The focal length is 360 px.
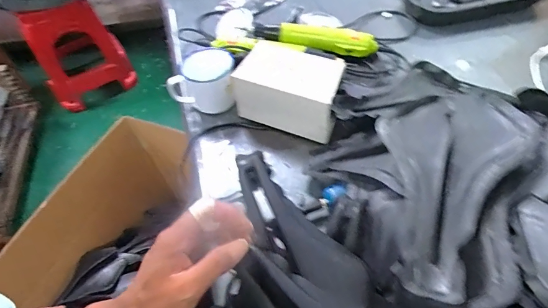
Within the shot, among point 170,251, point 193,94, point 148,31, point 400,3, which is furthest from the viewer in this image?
point 148,31

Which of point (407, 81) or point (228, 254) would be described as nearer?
point (228, 254)

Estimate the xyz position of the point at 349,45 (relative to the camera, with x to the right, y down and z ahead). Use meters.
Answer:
(0.141, -0.204, 0.674)

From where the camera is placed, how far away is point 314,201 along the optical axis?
1.657 ft

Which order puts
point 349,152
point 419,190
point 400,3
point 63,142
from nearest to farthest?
point 419,190, point 349,152, point 400,3, point 63,142

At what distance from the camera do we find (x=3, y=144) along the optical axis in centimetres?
151.0

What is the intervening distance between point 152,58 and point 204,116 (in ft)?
5.37

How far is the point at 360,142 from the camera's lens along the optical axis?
499 millimetres

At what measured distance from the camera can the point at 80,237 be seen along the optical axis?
1.08 metres

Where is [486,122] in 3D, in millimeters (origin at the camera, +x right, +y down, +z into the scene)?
(229, -34, 388)

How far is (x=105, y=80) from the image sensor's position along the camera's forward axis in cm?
192.5

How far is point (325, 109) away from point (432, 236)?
0.775ft

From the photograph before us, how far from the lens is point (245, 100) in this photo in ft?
1.96

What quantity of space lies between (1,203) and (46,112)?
0.59 meters

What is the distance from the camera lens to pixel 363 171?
464 millimetres

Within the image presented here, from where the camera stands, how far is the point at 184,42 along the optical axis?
740 millimetres

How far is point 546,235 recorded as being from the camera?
0.32 meters

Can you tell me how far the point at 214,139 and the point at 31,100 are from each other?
1589 millimetres

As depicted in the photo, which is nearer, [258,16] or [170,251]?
[170,251]

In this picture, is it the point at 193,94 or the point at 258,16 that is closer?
the point at 193,94

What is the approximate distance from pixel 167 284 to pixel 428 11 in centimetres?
69.2

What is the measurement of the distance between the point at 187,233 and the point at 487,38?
77.6 centimetres

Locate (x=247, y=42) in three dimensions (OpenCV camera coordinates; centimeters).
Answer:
(-5.2, -22.0, 71.2)
